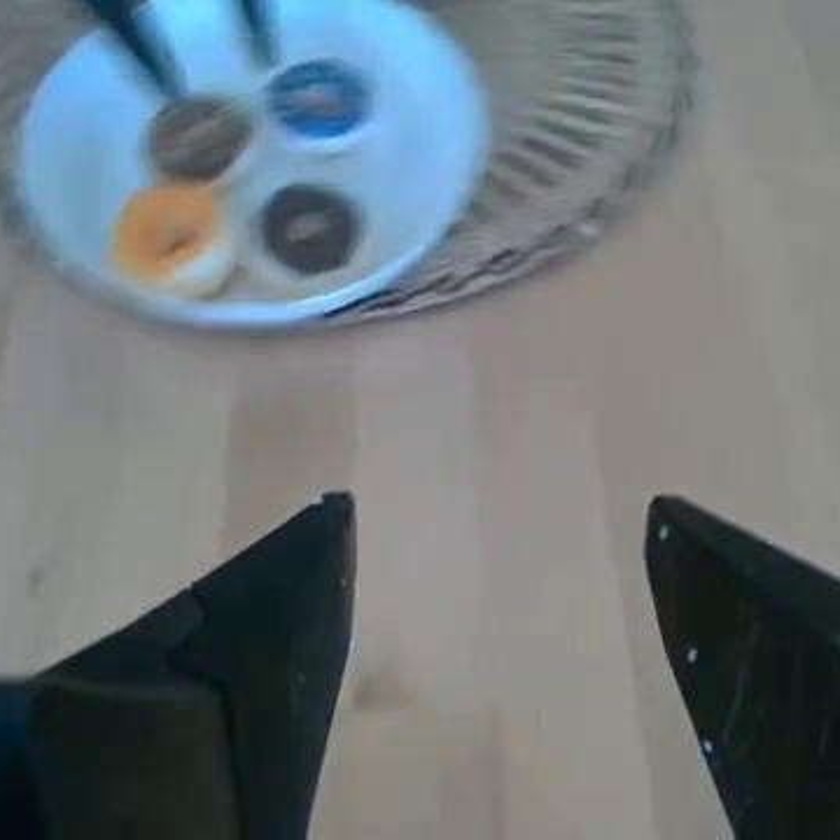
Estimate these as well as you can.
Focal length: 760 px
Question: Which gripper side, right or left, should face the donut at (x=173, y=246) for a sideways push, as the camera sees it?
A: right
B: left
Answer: B

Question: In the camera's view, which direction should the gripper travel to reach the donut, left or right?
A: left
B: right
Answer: A

